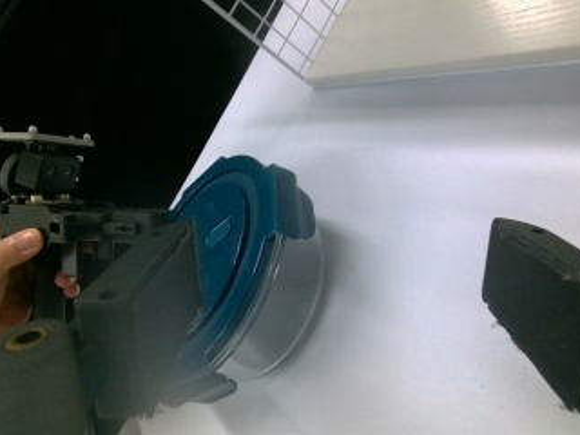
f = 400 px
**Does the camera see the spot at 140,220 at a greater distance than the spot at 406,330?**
yep

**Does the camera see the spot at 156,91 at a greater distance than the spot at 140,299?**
yep

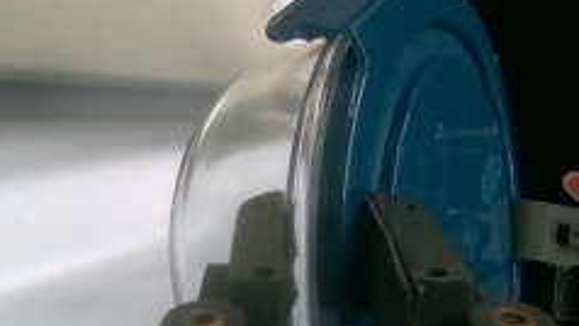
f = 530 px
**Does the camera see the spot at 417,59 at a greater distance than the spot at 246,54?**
nope

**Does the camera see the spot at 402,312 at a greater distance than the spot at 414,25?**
nope

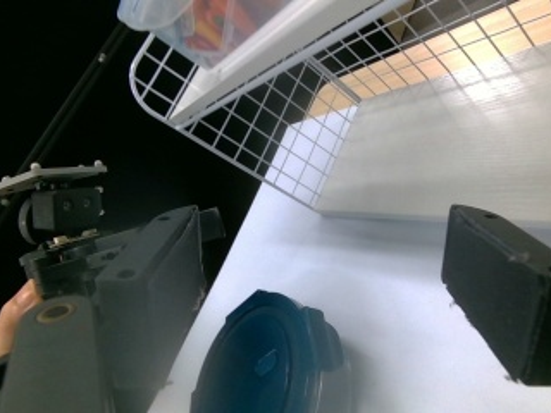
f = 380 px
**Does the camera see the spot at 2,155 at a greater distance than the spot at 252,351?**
yep

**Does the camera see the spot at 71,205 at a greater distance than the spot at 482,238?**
yep

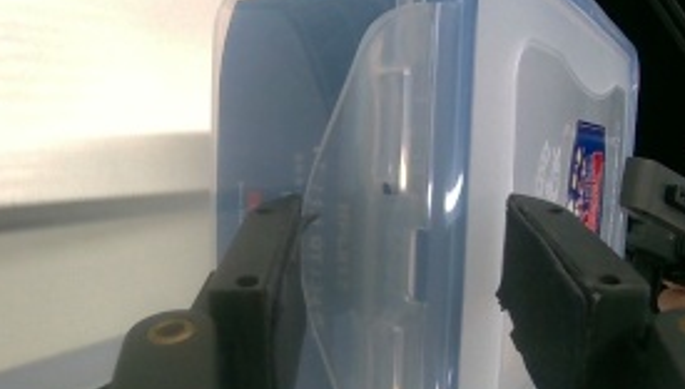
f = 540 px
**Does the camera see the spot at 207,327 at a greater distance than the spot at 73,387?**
nope

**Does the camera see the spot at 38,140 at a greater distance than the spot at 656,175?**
yep

